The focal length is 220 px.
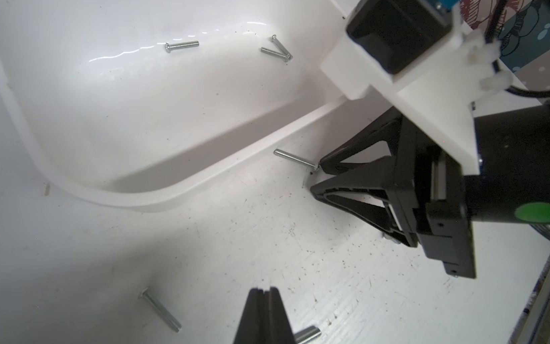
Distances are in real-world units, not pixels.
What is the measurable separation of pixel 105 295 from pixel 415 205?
18.6cm

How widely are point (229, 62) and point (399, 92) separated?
0.586ft

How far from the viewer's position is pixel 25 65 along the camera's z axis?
128mm

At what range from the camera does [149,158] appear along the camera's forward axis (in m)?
0.170

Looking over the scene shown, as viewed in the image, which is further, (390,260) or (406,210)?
(390,260)

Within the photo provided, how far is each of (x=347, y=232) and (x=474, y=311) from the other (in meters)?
0.140

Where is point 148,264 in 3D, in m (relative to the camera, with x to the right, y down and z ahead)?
(-0.085, 0.058, 0.147)

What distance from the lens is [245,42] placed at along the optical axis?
9.63 inches

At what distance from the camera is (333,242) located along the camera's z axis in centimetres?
19.8

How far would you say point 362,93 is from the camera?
110 mm

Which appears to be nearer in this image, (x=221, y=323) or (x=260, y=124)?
(x=221, y=323)

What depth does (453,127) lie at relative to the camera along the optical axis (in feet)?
0.351

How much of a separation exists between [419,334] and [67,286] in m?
0.259

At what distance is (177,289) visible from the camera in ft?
0.484

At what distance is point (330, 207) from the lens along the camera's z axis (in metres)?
0.209

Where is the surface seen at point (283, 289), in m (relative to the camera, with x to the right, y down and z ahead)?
(0.005, 0.082, 0.170)

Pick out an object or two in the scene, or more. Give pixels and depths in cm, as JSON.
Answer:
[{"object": "single screw", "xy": [182, 45], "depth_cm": 21.2}]

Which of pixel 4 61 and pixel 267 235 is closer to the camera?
pixel 4 61
